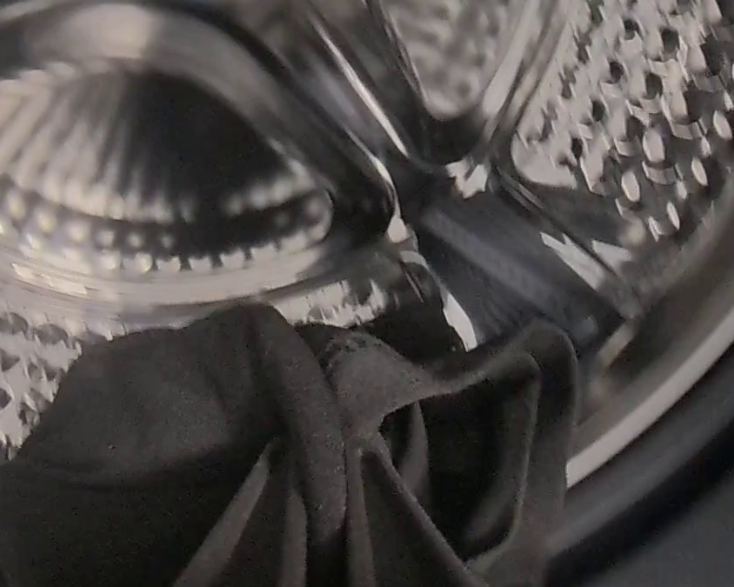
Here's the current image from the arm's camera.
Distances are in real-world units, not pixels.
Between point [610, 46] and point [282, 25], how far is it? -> 0.199 meters
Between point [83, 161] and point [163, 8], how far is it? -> 0.100 meters
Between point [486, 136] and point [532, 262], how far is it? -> 0.130 meters
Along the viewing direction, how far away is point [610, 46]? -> 0.235 meters
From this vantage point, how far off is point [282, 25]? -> 0.198 meters
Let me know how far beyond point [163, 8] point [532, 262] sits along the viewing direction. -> 0.072 meters
